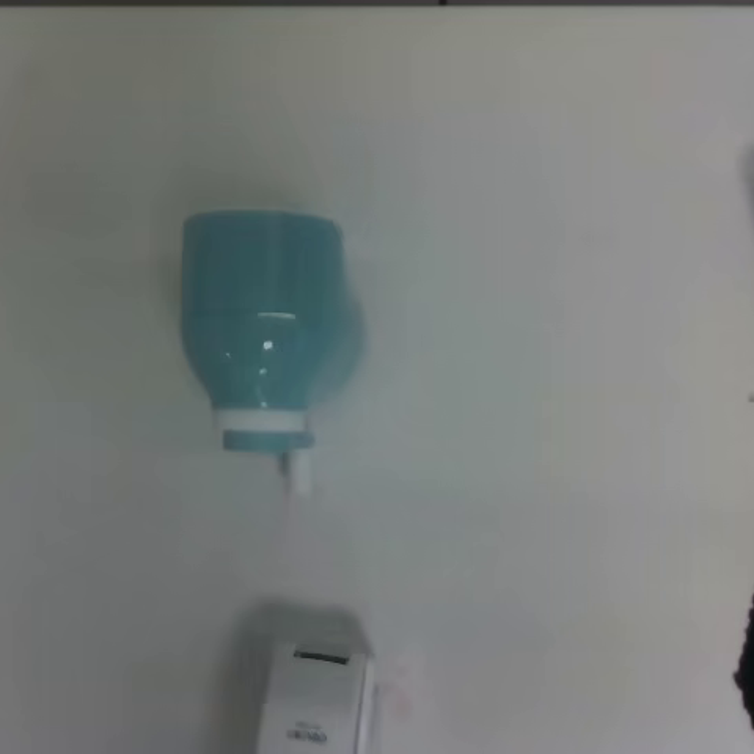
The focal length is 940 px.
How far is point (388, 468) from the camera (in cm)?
41.0
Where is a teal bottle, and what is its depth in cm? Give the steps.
Pixel: (266, 322)
Edge pixels: (270, 211), (270, 453)
Apparent size = 453 - 211 = 242 px
Physical size ~ 8.8 cm
Depth = focal length * physical size / apparent size = 940 * 8.8 / 242 = 34.2 cm
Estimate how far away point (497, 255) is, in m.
0.408
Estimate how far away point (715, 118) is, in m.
0.396
